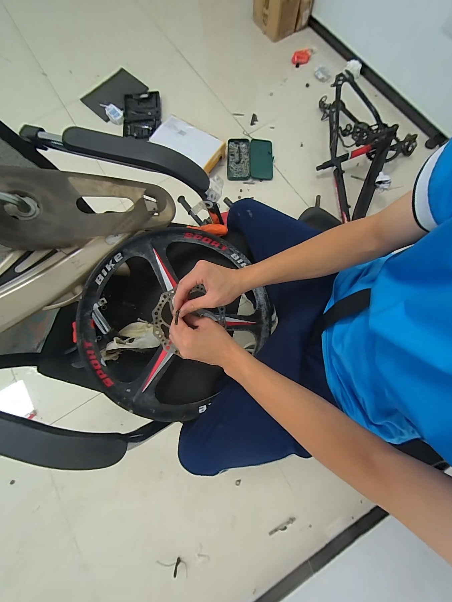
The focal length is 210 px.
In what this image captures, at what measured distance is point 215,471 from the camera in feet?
1.416

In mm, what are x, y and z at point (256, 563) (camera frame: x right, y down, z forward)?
(111, 945, 766)

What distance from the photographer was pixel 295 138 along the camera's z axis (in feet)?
3.963

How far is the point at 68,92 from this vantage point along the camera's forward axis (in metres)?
1.278

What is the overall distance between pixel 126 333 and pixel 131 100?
1.391 metres

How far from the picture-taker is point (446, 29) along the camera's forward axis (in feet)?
3.134

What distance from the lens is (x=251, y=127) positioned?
3.953 ft

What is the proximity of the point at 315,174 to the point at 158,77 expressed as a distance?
3.511 ft

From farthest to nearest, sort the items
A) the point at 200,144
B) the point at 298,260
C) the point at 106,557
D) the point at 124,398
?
the point at 200,144
the point at 106,557
the point at 124,398
the point at 298,260

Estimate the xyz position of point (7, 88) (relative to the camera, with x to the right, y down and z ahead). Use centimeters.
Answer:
(-138.0, -134.6, 134.8)

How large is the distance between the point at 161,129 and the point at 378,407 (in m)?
1.388

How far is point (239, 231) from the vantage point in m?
0.561

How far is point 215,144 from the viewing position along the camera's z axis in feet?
3.729

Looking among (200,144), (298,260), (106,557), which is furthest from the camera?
(200,144)

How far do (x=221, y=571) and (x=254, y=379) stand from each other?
3.167 feet

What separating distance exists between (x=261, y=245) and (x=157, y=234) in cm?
25.8

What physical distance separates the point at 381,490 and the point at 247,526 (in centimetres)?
88.4

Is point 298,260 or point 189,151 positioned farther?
point 189,151

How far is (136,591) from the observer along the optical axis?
763 mm

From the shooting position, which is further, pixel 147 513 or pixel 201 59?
pixel 201 59

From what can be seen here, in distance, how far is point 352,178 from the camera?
1.124 m

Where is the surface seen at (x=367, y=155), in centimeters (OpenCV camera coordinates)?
(71.0, -73.5, 107.3)
